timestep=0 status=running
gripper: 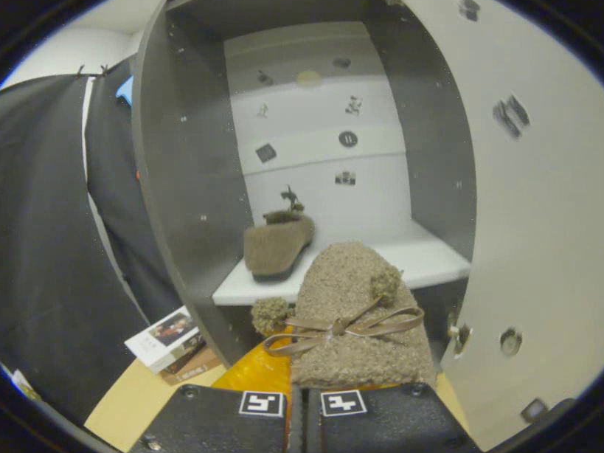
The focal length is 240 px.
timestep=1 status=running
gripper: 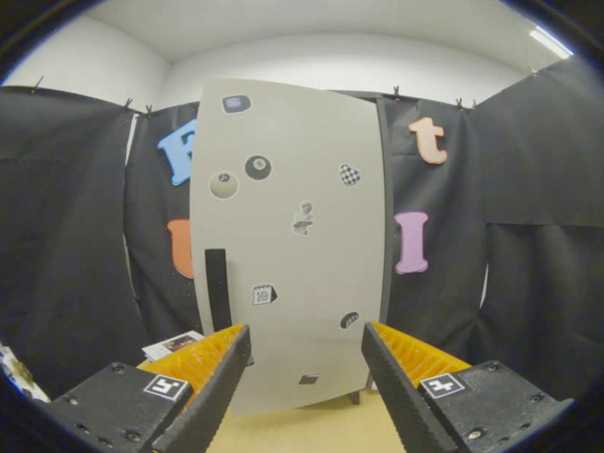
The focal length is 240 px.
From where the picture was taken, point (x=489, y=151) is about 86 centimeters away.
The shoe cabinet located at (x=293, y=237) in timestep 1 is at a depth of 38 centimeters.
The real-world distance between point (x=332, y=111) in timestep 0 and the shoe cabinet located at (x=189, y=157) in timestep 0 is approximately 31 centimeters.
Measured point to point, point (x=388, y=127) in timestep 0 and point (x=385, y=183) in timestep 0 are 13 centimeters apart.
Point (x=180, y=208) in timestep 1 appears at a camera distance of 98 centimeters.
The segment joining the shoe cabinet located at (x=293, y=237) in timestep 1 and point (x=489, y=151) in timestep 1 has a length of 115 centimeters.
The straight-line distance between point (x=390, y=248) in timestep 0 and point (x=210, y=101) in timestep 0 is 44 centimeters.
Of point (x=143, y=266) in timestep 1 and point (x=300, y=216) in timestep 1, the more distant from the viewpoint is point (x=143, y=266) in timestep 1.
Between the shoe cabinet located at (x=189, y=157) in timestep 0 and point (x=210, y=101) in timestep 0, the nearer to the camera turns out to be the shoe cabinet located at (x=189, y=157) in timestep 0.
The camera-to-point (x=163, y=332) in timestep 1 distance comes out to 97 centimeters.
